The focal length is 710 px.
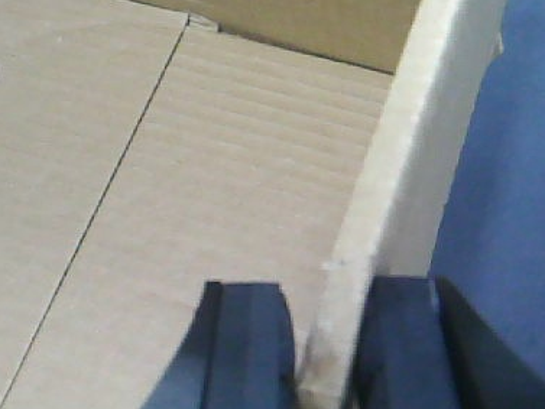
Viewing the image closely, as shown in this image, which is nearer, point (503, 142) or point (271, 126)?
point (271, 126)

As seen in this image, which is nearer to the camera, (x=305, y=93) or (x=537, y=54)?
(x=305, y=93)

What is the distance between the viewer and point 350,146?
1.083 ft

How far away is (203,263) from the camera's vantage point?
30.8 centimetres

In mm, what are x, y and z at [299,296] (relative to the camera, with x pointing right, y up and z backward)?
(12, -40, -317)

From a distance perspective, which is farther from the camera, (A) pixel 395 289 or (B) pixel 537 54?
(B) pixel 537 54

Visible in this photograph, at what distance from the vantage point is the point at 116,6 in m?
0.362

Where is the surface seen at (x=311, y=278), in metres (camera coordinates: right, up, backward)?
(0.017, -0.032, -0.319)

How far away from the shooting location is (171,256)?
312 mm

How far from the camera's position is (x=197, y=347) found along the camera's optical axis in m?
0.095

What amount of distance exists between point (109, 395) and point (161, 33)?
0.170 m

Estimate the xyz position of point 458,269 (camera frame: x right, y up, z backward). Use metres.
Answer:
(0.114, -0.040, -0.439)

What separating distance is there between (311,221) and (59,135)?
0.418 ft

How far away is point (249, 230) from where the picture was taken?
312 mm

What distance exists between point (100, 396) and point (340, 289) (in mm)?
226

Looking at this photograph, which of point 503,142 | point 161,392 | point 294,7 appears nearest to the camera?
point 161,392

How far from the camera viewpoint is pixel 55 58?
36.4 cm

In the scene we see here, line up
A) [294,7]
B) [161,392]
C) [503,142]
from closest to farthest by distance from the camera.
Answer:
1. [161,392]
2. [294,7]
3. [503,142]

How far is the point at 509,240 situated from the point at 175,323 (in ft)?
0.794

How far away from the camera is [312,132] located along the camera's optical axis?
32.8 centimetres

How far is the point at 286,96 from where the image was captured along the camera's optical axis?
1.093 ft

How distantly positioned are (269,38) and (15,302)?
0.164 meters

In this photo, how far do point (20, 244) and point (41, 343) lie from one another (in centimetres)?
4.6
